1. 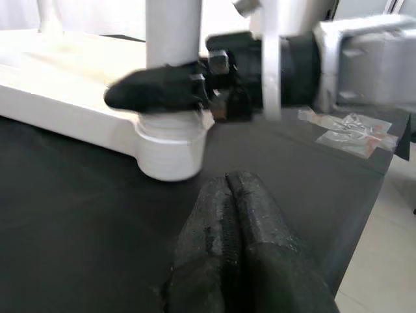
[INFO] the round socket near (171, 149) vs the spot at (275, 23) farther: round socket near (171, 149)
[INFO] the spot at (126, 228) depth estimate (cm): 19.5
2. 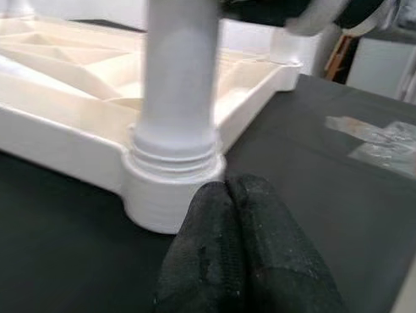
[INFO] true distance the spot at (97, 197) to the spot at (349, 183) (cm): 21.7
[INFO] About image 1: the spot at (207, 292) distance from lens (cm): 6.1
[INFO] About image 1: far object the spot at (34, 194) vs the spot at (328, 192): spot at (328, 192)
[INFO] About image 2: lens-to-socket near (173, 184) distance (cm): 19.5
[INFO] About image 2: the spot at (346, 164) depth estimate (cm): 34.4
